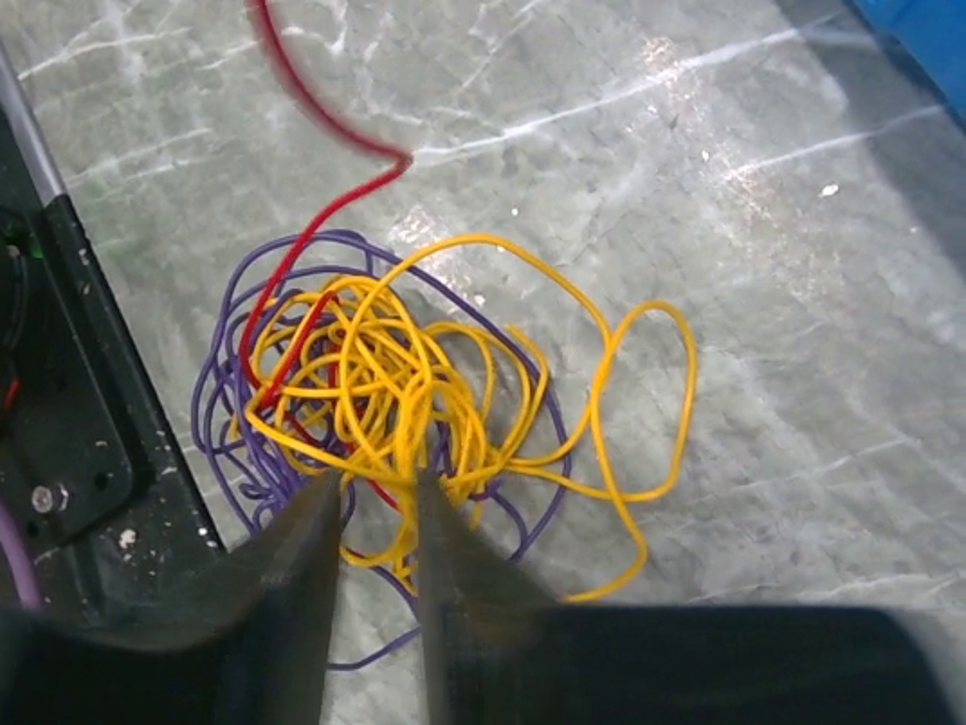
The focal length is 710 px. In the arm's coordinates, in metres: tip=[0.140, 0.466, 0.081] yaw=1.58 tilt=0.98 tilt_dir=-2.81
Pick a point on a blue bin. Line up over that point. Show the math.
Blue bin: at (916, 6)
Going straight down, the gripper lands at: (475, 470)
Gap right in the picture ≈ 0.100 m
Gap up in the picture ≈ 0.092 m
Picture right, in the arm's axes = (cos(yaw), sin(yaw)) = (cos(1.58), sin(1.58)) = (-0.009, 1.000)
Picture up, in the arm's axes = (-sin(yaw), cos(yaw)) = (-1.000, -0.009)
Move = gap right · picture right + gap up · picture up = 0.100 · (-0.009, 1.000) + 0.092 · (-1.000, -0.009) = (-0.093, 0.099) m
Target = tip + move = (0.140, 0.466) + (-0.093, 0.099) = (0.047, 0.565) m
Length of the move = √((-0.093)² + 0.099²) = 0.136 m
Lined up already (within 0.02 m)? 0.136 ≥ 0.02, so no
